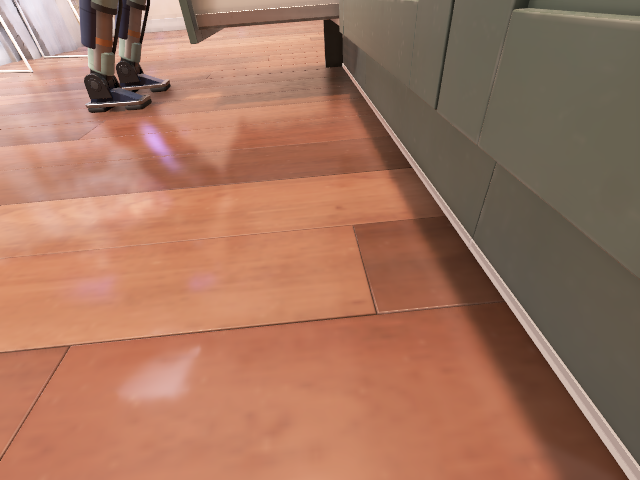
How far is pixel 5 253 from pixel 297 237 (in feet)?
1.212

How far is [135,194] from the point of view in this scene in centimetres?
49.7

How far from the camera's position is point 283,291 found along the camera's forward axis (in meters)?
0.317

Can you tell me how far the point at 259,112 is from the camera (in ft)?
2.607

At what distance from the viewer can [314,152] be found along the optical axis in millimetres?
580

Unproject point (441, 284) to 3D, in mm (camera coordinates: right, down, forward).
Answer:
(120, 44, 311)

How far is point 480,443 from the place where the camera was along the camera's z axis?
0.204m

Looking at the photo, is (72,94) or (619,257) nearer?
(619,257)

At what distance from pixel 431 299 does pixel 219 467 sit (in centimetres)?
21.5

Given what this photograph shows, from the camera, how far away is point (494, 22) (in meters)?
0.169

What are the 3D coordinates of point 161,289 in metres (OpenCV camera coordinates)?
(-0.166, 0.052, 0.330)

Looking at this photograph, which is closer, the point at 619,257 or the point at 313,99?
the point at 619,257

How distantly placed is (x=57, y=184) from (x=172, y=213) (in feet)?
0.879

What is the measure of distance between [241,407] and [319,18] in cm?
83.3

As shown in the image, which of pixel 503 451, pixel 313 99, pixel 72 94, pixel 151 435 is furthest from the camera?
pixel 72 94

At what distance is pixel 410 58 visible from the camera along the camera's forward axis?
0.979ft

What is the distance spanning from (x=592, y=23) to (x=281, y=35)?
243.2cm

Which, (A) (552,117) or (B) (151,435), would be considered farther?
(B) (151,435)

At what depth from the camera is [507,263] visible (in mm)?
285

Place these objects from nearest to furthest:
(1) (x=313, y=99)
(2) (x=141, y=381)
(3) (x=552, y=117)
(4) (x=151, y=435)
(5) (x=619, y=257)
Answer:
(5) (x=619, y=257) → (3) (x=552, y=117) → (4) (x=151, y=435) → (2) (x=141, y=381) → (1) (x=313, y=99)

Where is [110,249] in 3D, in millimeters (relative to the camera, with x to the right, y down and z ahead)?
(-259, 12, 389)

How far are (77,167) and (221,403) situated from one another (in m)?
0.587

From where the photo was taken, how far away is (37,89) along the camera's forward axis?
3.943ft
